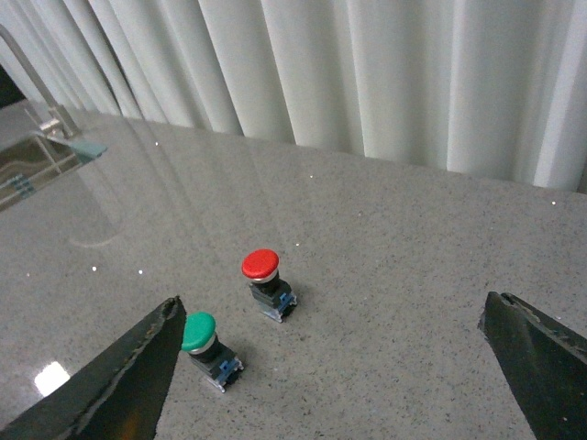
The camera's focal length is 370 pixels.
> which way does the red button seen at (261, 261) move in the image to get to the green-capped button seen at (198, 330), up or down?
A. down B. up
A
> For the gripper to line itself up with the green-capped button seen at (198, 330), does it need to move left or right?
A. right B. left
B
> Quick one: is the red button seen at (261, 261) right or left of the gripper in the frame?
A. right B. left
B
